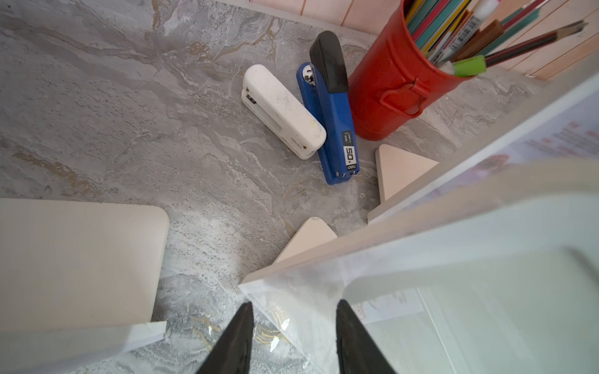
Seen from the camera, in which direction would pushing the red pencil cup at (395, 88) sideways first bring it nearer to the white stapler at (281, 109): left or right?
left
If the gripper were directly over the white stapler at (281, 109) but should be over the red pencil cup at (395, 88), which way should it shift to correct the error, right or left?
right
